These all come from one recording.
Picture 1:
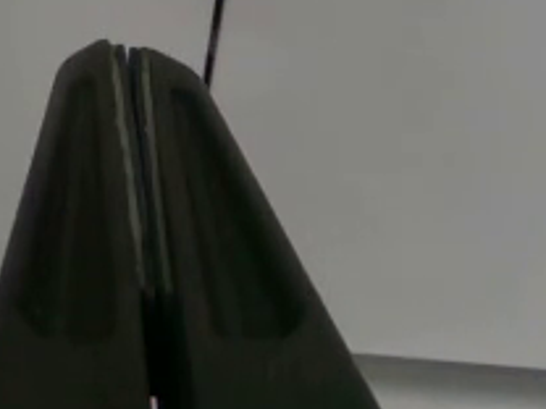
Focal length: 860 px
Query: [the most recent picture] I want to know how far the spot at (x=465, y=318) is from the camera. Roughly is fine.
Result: roughly 28 inches
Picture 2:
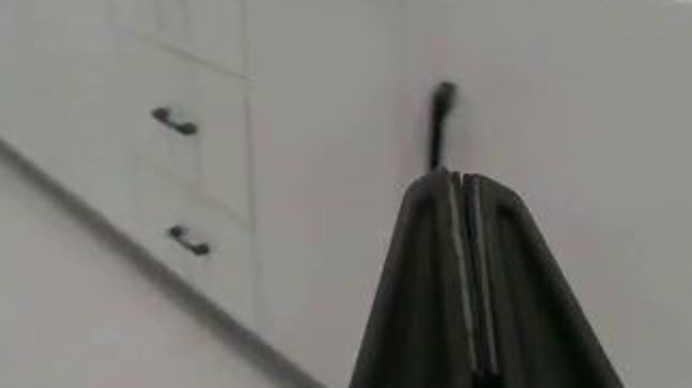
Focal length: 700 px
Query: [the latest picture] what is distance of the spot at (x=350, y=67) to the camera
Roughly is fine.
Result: roughly 32 inches
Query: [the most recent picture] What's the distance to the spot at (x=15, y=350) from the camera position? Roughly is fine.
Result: roughly 54 inches
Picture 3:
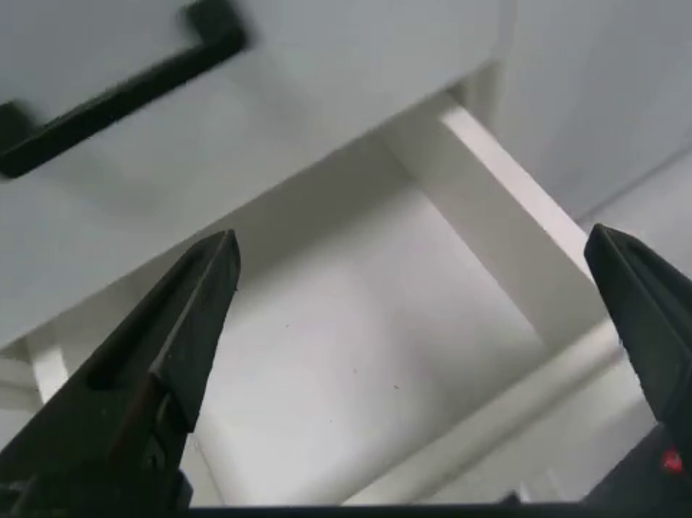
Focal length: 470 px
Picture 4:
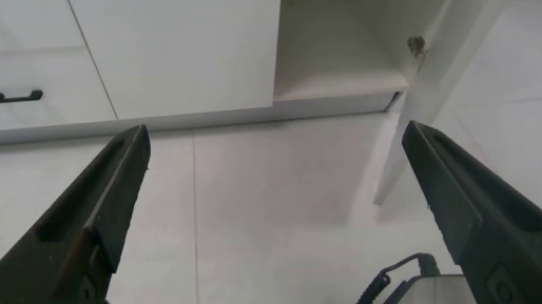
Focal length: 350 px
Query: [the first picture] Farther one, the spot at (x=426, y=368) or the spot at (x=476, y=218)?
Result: the spot at (x=426, y=368)
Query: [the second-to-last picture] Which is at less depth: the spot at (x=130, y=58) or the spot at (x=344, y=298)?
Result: the spot at (x=130, y=58)
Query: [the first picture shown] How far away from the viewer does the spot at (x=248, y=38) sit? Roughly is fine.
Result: roughly 17 inches
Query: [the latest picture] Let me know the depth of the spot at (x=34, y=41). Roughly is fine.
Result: roughly 25 inches
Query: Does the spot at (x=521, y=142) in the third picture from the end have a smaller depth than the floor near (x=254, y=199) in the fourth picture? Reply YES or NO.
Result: YES
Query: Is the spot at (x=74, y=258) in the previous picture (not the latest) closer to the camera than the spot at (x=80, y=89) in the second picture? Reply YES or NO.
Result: YES
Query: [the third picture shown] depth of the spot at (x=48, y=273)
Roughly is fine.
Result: roughly 9 inches
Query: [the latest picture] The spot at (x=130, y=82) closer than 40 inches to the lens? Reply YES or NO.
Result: YES
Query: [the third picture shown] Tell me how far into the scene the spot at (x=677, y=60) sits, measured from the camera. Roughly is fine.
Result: roughly 17 inches
